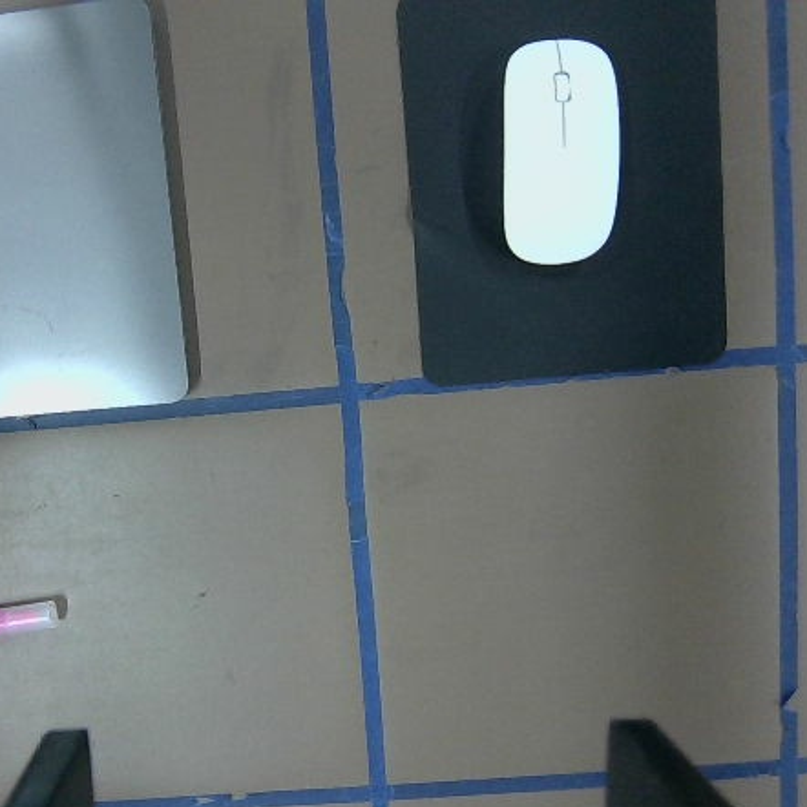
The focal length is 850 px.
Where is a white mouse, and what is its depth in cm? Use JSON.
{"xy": [563, 146], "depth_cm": 43.1}
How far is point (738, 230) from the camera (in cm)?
45.4
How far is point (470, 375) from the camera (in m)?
0.47
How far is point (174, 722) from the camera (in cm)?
50.9
